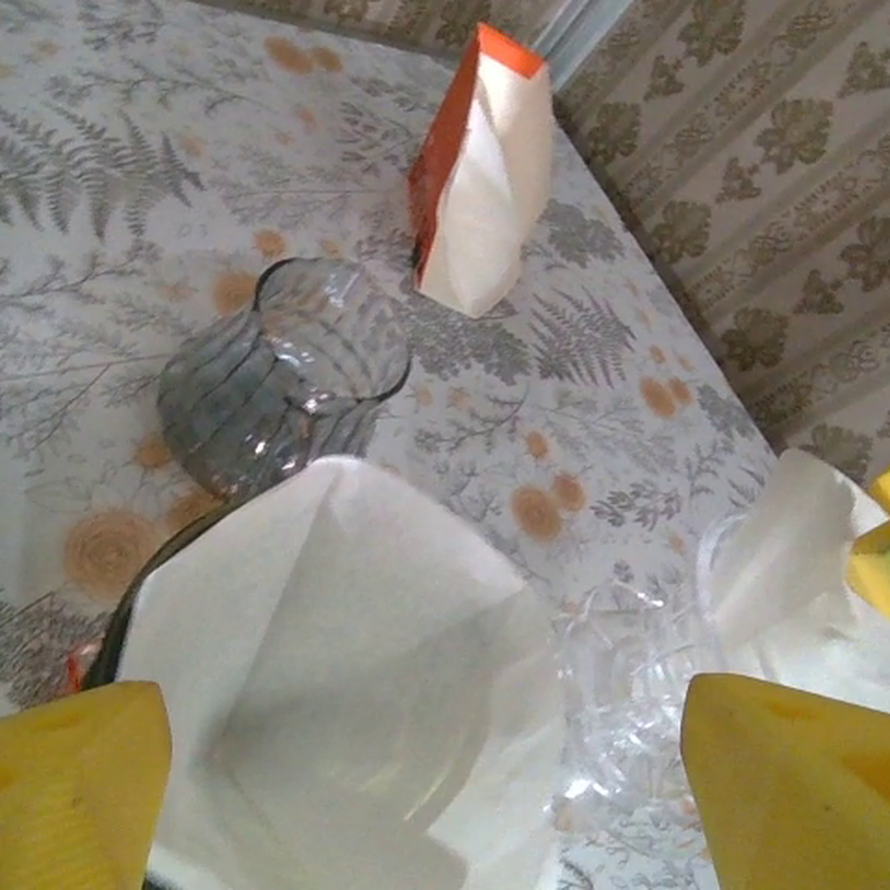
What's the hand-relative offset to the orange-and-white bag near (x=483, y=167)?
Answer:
Right 42 mm, then up 31 mm, then forward 423 mm
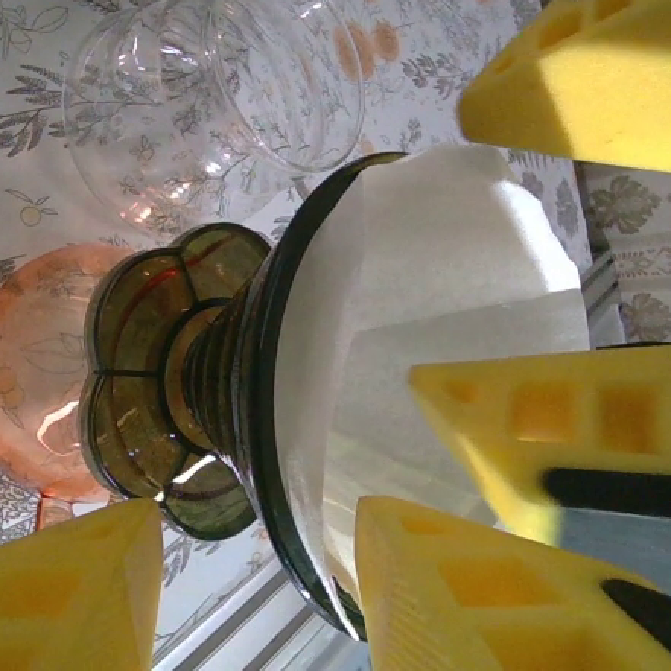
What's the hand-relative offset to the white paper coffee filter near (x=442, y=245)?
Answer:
Right 33 mm, then up 35 mm, then forward 32 mm
